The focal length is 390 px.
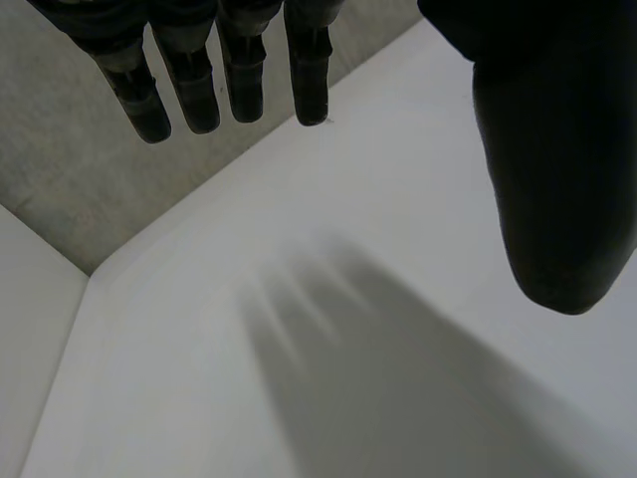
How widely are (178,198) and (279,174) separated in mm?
237

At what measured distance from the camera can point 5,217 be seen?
547 mm

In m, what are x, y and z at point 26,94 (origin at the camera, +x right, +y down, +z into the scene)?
(-0.400, -0.203, 0.529)

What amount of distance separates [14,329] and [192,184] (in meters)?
0.33

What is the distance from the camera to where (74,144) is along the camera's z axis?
1.870 feet

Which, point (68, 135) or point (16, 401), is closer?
point (16, 401)

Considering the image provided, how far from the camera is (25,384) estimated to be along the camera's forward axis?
37.5cm

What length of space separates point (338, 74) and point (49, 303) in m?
0.56

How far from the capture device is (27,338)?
1.376 feet

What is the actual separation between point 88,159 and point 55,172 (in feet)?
0.16

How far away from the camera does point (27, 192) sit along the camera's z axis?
570 millimetres

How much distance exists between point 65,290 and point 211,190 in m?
0.25

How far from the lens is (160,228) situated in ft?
1.97

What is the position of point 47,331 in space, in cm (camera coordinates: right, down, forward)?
(-32.0, 10.5, 45.6)

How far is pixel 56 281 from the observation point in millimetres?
545

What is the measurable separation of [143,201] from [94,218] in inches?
3.12

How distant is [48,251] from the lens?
58.6 cm

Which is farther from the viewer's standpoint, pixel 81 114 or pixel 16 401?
pixel 81 114

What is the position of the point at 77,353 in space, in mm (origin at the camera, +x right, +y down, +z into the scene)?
(-267, 122, 427)

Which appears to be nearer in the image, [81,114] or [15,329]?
[15,329]

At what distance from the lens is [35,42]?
1.685 feet
